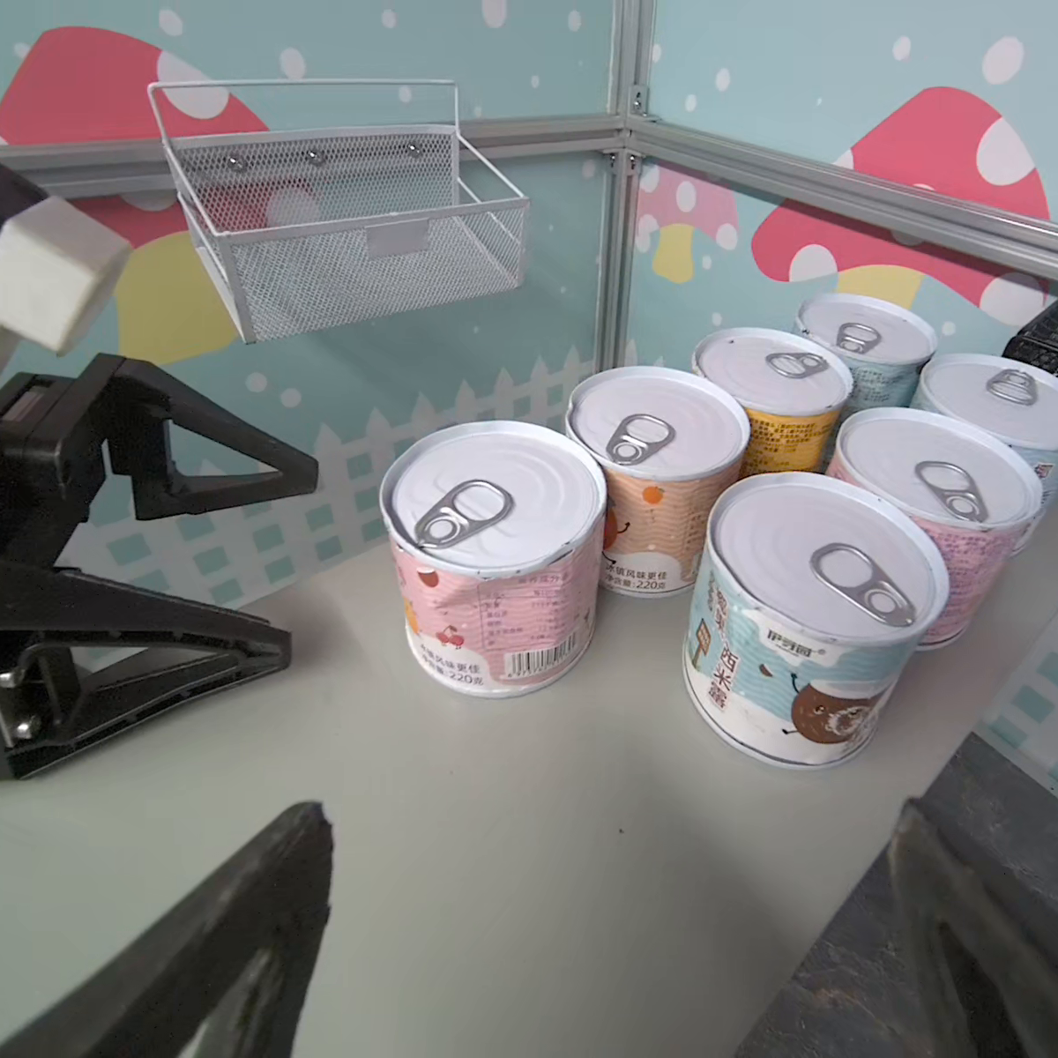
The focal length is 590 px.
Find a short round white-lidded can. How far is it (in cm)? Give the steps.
Position in the image: (920, 457)
Edges: (898, 408), (991, 586)
Apparent span = √((991 − 898)² + (586 − 408)²) = 201 px
Physical span ≈ 7.8 cm
Distance = focal length × physical span ÷ apparent span = 590 × 7.8 ÷ 201 = 22.9 cm
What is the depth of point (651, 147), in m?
0.703
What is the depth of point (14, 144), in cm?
42.5
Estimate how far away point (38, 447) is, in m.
0.194
